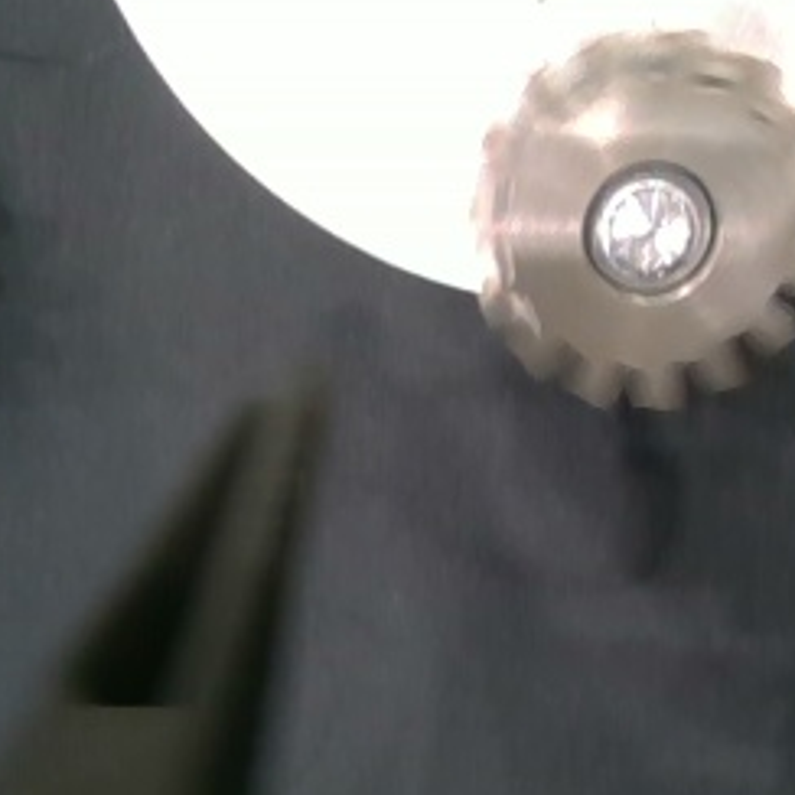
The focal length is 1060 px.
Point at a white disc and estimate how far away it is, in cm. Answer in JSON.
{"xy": [350, 27], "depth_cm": 13.6}
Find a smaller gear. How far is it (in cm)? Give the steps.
Location: (653, 197)
Endpoints: (658, 34), (658, 405)
Span in pixels = 405 - 34 = 371 px
Physical span: about 4.2 cm
Distance from the camera = focal length * physical span / span in pixels = 1060 * 4.2 / 371 = 12.0 cm
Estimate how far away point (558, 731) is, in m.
0.182
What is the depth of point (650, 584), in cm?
17.2
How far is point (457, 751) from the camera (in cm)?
18.4
